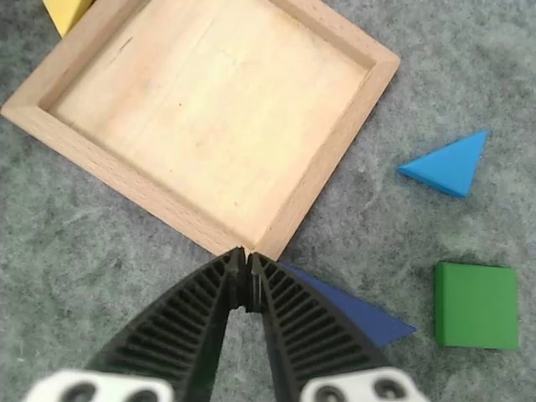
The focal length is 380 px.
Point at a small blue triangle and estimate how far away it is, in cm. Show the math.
Location: (448, 164)
Endpoints: (440, 148), (462, 197)
Size in pixels = √((462 − 440)² + (197 − 148)²) = 54 px
True size ≈ 2.4 cm
Distance = focal length × true size ÷ size in pixels = 380 × 2.4 ÷ 54 = 16.9 cm
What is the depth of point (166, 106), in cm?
16.2
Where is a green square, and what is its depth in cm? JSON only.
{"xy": [476, 303], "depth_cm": 16.3}
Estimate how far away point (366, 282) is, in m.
0.165
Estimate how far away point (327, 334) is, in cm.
8.6
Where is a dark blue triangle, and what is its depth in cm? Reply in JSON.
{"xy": [361, 314], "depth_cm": 15.6}
